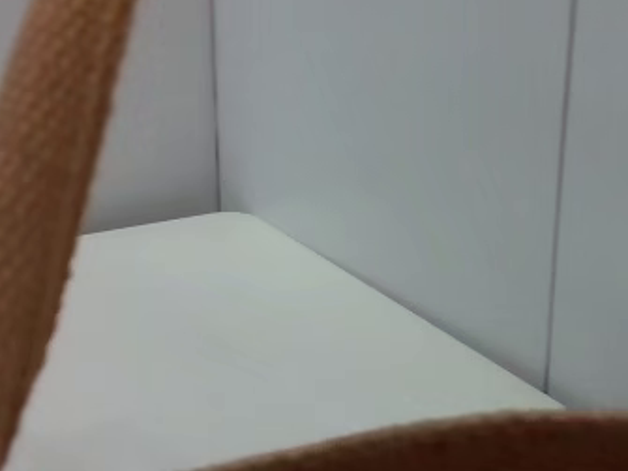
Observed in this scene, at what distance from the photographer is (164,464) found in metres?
0.521

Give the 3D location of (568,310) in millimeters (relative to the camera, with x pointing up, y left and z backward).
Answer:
(-36, -122, -546)

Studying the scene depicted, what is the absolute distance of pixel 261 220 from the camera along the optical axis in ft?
2.794

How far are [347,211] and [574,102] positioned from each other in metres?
0.241

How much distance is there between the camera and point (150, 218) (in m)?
0.865

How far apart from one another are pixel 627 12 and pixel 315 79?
29.5cm

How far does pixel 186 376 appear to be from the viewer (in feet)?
1.992

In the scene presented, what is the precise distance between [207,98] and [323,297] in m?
0.232

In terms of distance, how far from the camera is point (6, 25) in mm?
776

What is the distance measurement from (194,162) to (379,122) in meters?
0.235

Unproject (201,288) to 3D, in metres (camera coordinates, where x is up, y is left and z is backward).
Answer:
(-0.034, 0.072, -0.721)

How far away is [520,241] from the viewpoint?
1.885ft

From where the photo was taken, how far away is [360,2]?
2.201ft

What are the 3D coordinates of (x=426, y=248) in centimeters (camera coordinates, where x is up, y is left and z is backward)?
(-0.8, -6.5, -65.8)

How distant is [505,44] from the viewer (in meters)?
0.555

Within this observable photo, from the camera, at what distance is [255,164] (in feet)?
2.777

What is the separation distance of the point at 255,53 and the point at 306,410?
1.081ft

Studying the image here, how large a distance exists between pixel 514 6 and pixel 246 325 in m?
0.244
